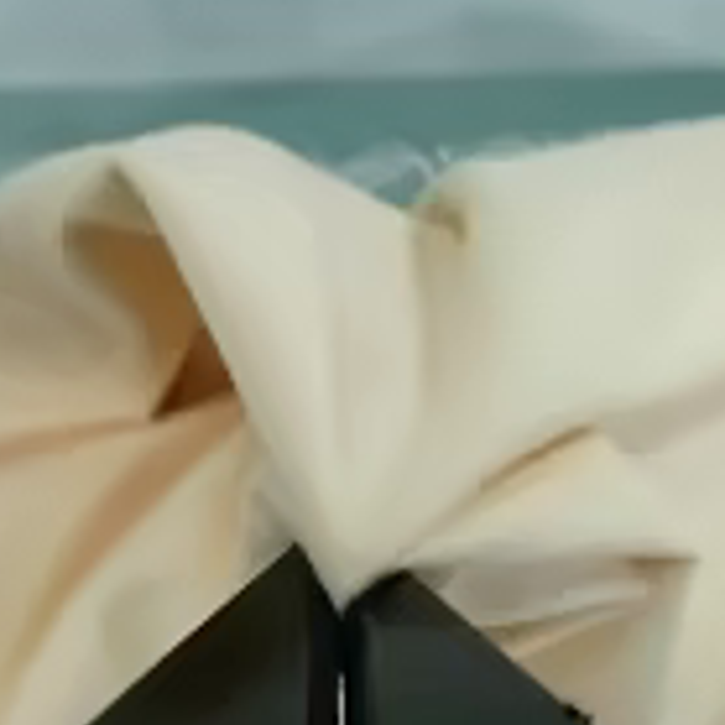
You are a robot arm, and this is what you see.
point column 252, row 28 depth estimate: 0.272 m.
camera range to point column 133, row 70: 0.257 m.
measured distance point column 508, row 2 to point column 252, row 28: 0.073 m.
